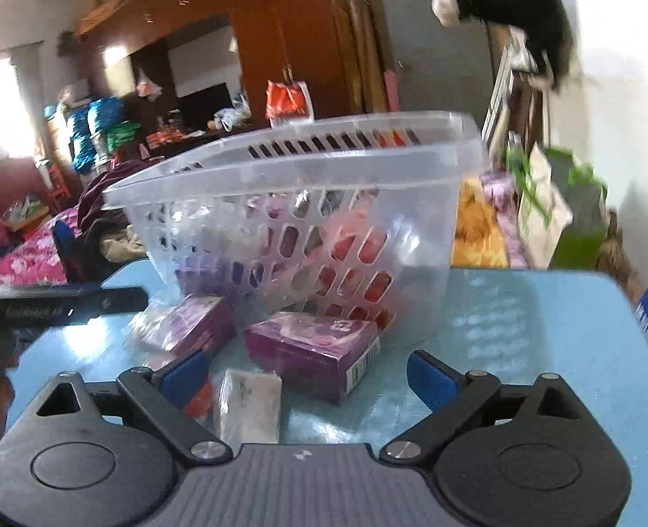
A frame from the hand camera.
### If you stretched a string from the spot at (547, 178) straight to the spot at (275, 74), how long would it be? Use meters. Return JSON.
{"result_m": 2.163}

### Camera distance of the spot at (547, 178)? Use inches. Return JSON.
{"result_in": 22.5}

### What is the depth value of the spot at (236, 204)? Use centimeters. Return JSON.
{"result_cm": 18.5}

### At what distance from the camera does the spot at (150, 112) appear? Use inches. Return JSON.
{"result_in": 106.5}

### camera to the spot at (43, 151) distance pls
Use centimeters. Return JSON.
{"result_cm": 246.1}

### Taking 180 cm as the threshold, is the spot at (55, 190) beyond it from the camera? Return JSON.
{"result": true}

